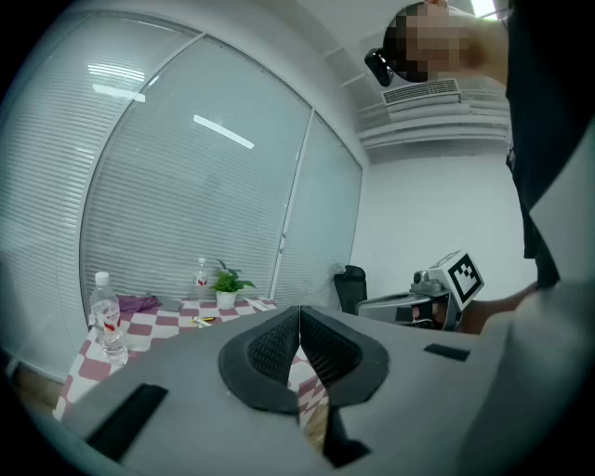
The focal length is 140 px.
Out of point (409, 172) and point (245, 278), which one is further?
point (409, 172)

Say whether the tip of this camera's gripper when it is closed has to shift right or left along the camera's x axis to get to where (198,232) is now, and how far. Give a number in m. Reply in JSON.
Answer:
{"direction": "left", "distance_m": 0.515}

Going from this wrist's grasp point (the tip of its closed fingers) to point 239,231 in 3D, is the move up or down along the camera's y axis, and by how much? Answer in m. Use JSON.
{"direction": "up", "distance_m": 0.084}

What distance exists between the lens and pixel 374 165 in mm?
1822

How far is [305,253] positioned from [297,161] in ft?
2.45

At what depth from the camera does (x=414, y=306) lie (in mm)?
159

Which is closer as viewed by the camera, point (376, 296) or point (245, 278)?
point (245, 278)

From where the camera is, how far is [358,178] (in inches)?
71.12

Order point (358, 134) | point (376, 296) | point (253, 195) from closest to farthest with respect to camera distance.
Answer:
1. point (253, 195)
2. point (376, 296)
3. point (358, 134)

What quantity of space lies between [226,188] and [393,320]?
0.85 metres

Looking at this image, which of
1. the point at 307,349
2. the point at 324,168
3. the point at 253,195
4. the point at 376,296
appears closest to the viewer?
the point at 307,349

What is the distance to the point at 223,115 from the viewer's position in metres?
0.60

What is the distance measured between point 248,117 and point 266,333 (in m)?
1.08

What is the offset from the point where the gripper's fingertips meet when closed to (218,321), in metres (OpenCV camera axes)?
(-0.342, 0.298, 0.378)

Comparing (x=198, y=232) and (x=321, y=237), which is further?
(x=321, y=237)

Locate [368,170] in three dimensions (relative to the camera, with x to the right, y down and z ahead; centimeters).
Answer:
(104.4, -100.3, 186.4)

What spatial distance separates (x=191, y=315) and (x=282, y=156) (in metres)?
1.07

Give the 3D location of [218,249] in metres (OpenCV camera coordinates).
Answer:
(-0.439, 0.067, 0.697)

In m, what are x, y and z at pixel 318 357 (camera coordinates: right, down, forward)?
(0.014, 0.085, 0.080)

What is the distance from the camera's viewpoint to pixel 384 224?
1.59 metres

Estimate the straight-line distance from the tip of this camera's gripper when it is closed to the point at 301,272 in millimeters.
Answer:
1068

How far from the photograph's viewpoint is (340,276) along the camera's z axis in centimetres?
149.6

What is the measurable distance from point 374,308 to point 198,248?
76.7 centimetres

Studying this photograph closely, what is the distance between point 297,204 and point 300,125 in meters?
0.71

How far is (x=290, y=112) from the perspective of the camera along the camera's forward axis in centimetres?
91.7

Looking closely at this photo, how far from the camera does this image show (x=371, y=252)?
5.321 ft

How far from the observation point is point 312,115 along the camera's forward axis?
1.07 m
